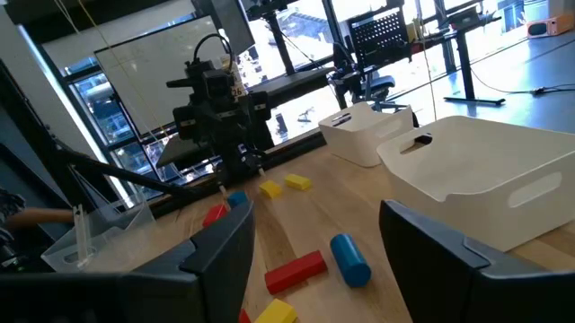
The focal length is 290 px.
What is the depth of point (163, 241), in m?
0.588
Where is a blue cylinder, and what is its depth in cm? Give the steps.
Location: (354, 268)
Edges: (339, 234), (362, 286)
Span in the image = √((362 - 339)² + (286 - 234)²) = 57 px
Real span ≈ 6.4 cm
Depth = focal length · real span / span in the image = 290 · 6.4 / 57 = 32.6 cm
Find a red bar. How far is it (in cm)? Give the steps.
Location: (288, 274)
Edges: (267, 285), (322, 259)
Span in the image = √((322 - 267)² + (285 - 259)²) = 61 px
Real span ≈ 7.3 cm
Depth = focal length · real span / span in the image = 290 · 7.3 / 61 = 34.7 cm
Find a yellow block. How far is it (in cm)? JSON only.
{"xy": [296, 180], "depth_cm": 60.5}
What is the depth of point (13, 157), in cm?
231.2
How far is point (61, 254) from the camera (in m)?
0.553
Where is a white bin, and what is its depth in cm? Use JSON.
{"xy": [354, 137], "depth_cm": 55.1}
